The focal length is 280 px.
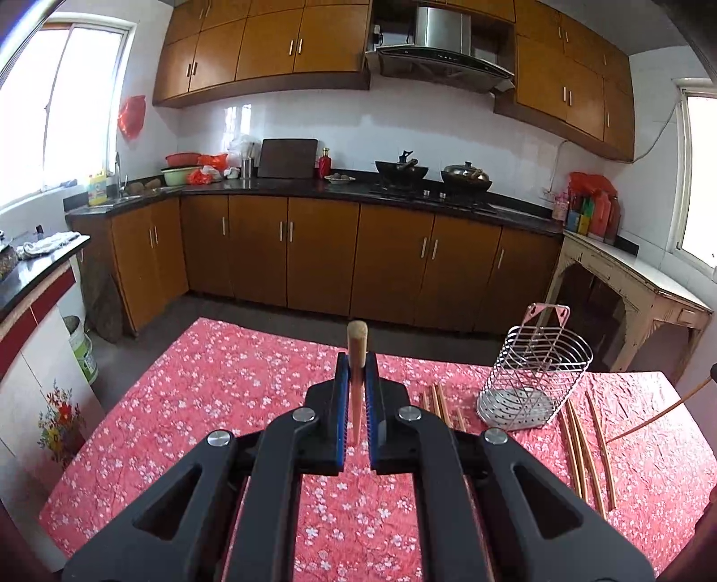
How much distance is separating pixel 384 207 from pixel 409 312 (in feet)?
2.037

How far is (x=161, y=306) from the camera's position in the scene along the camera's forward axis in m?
1.429

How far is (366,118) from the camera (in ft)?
5.362

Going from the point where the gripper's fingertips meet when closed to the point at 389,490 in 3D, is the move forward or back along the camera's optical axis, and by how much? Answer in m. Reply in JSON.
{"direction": "forward", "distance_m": 0.111}

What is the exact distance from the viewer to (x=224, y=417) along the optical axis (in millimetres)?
301

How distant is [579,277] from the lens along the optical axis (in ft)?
4.276

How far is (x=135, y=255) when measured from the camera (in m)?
1.142

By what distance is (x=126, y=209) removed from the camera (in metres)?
1.004

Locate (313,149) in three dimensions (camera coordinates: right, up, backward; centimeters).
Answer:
(-30.3, 97.8, -171.8)

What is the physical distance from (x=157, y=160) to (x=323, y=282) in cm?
177.2

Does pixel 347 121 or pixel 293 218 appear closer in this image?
pixel 293 218

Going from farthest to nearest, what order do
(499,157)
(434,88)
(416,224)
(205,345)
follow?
(499,157), (434,88), (416,224), (205,345)

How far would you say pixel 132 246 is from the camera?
1.107 m

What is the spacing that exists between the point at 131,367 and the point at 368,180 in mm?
1847

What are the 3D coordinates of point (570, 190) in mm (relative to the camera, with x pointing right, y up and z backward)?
(1614, 766, -1536)

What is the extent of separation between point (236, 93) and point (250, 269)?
4.478ft

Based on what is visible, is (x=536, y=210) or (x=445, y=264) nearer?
(x=445, y=264)

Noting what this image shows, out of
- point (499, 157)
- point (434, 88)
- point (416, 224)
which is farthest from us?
point (499, 157)

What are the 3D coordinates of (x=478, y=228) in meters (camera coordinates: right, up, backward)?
(0.628, 0.321, -1.317)

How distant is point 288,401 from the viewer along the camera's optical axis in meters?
0.345

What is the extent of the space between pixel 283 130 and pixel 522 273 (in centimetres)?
186.5

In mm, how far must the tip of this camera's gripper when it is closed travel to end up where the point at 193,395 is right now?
316

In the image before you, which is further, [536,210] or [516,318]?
[536,210]

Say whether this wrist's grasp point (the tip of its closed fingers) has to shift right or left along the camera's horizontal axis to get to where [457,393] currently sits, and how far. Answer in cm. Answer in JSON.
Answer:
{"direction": "right", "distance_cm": 15.4}

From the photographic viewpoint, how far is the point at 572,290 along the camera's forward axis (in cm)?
134.3

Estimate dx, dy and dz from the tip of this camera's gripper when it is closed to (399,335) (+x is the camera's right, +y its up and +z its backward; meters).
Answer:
(0.245, -0.230, -1.467)

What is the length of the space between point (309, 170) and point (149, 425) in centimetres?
181.5
